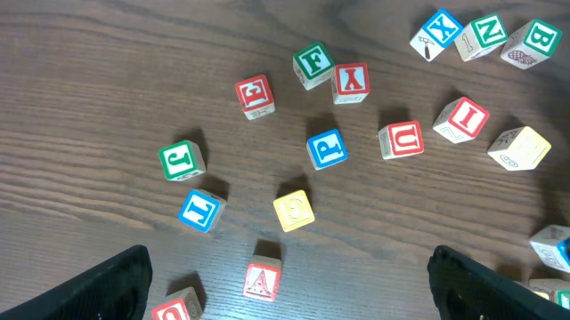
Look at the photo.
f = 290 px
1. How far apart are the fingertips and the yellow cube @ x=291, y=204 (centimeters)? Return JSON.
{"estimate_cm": 16.7}
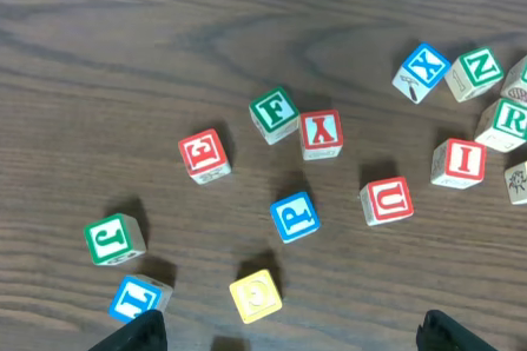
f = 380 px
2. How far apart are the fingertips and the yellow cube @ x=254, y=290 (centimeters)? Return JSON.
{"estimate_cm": 18.5}
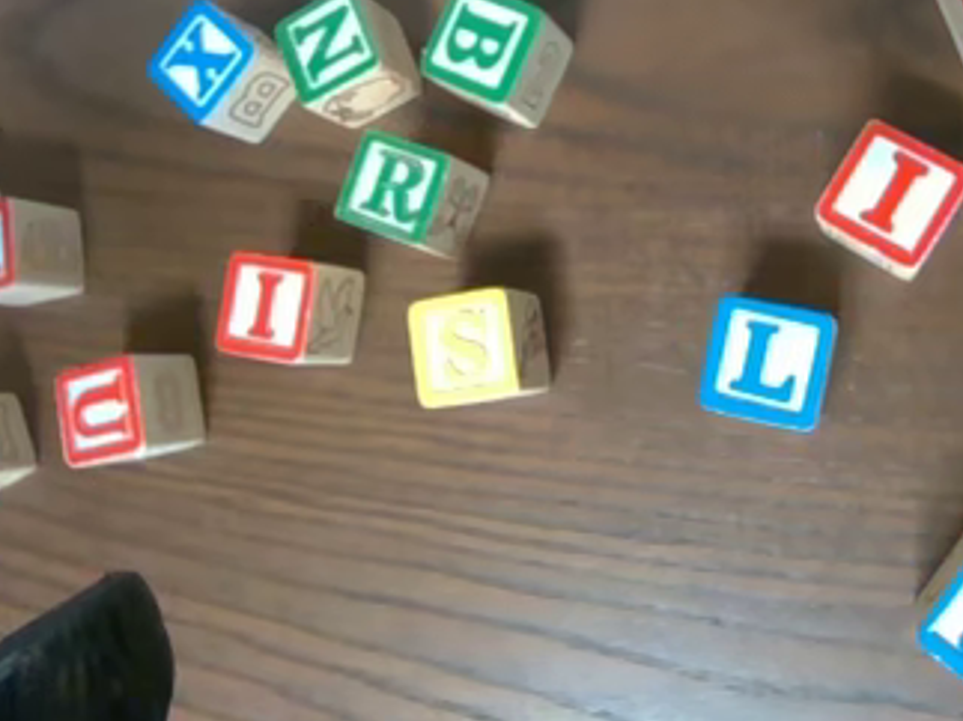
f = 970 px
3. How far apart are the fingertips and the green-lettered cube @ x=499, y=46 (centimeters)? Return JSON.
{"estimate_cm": 20.9}
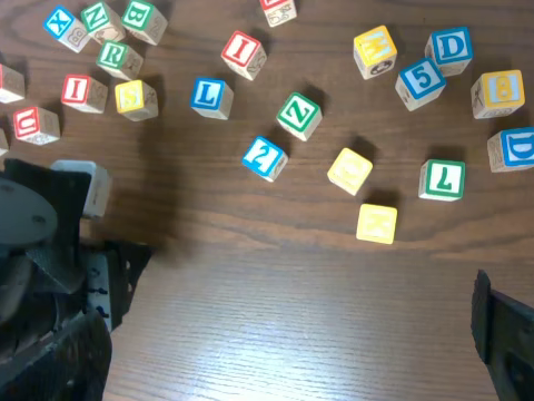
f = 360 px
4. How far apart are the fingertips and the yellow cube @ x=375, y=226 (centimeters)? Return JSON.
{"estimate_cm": 22.8}
